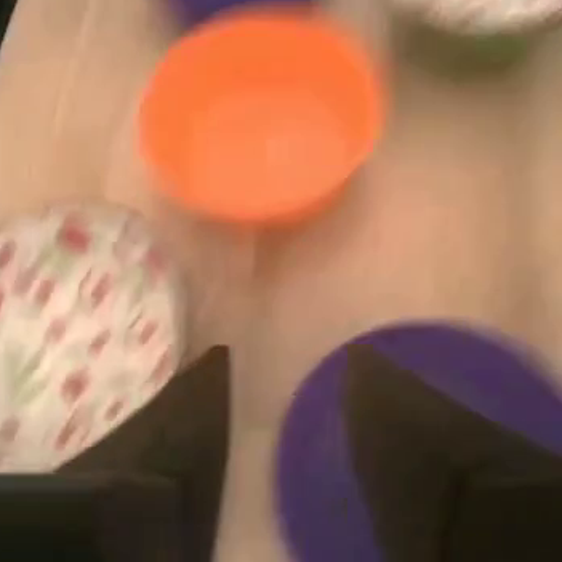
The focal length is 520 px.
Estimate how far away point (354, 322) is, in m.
0.252
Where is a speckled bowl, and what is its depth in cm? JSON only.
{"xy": [45, 338], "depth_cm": 24.6}
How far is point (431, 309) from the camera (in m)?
0.249
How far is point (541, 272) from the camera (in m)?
0.247
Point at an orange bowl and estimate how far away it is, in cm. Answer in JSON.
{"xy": [261, 114], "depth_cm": 29.5}
